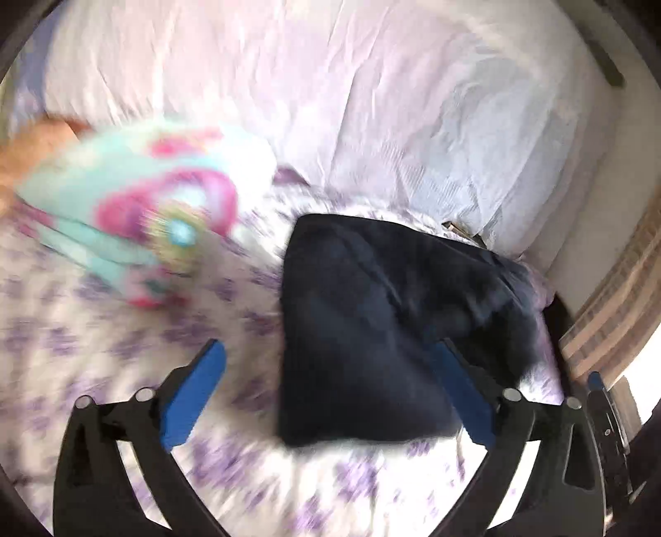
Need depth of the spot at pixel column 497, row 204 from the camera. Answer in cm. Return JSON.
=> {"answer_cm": 57.4}
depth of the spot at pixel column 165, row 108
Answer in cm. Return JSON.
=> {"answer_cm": 44.0}
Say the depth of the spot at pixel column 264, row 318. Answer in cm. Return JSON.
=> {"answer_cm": 34.9}
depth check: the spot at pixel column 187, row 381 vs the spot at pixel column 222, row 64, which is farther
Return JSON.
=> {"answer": "spot at pixel column 222, row 64"}
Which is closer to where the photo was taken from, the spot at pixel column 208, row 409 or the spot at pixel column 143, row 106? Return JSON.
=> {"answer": "spot at pixel column 208, row 409"}
